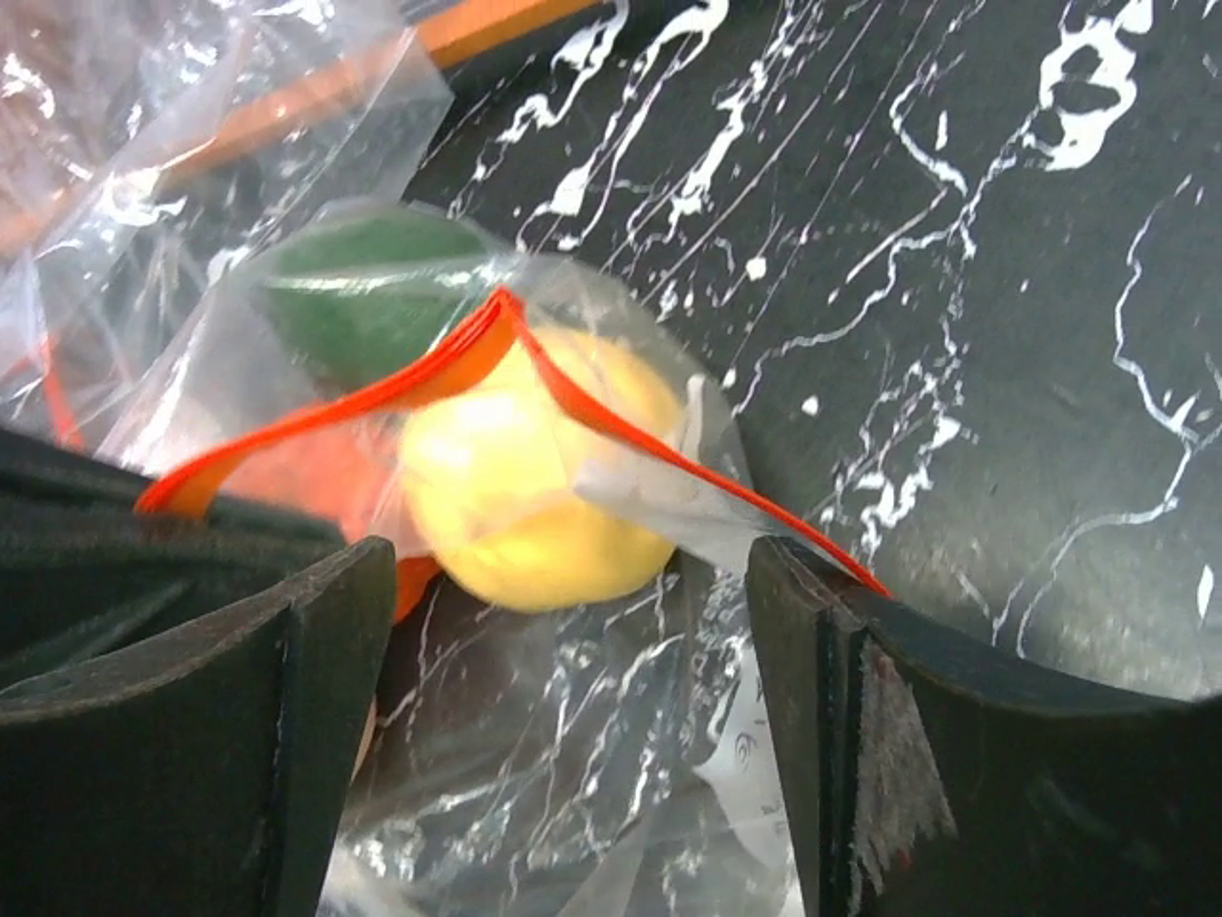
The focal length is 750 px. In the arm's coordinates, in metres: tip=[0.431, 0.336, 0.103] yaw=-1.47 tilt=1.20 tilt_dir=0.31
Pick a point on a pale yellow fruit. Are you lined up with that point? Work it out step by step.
Pale yellow fruit: at (489, 457)
Spot straight below the gripper: (708, 590)
Gap right in the image ≈ -0.029 m
Gap up in the image ≈ 0.025 m
Image right, in the arm's axes = (cos(yaw), sin(yaw)) = (cos(-1.47), sin(-1.47)) = (0.101, -0.995)
Image up, in the arm's axes = (-sin(yaw), cos(yaw)) = (0.995, 0.101)
Move = gap right * image right + gap up * image up = -0.029 * (0.101, -0.995) + 0.025 * (0.995, 0.101) = (0.022, 0.031) m
Goal = tip + move = (0.431, 0.336) + (0.022, 0.031) = (0.453, 0.367) m
Distance to move = sqrt(0.022^2 + 0.031^2) = 0.038 m
Lined up (within 0.02 m)? 0.038 >= 0.02, so no
